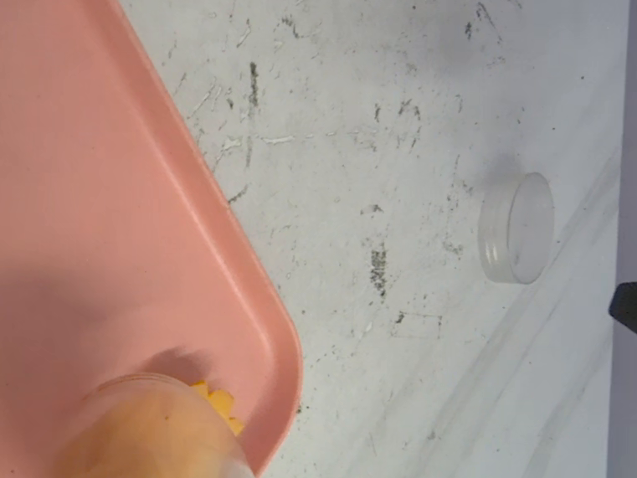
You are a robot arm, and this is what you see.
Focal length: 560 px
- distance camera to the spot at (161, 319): 19.6 cm.
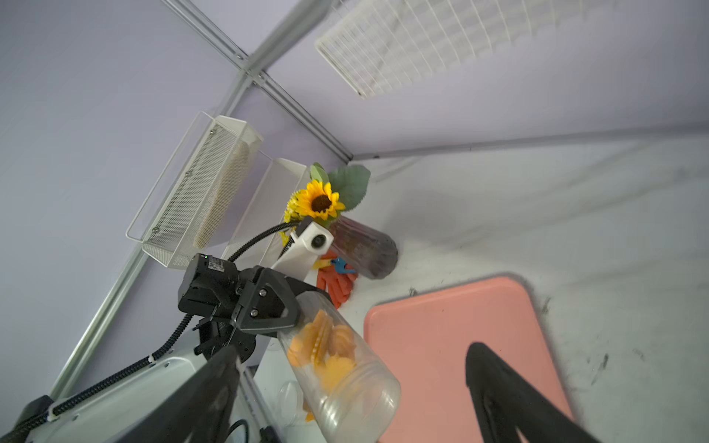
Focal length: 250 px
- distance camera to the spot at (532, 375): 32.5 cm.
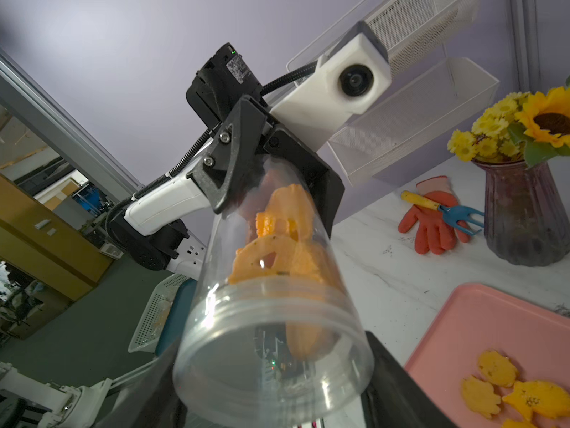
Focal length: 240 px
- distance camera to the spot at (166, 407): 7.2 cm.
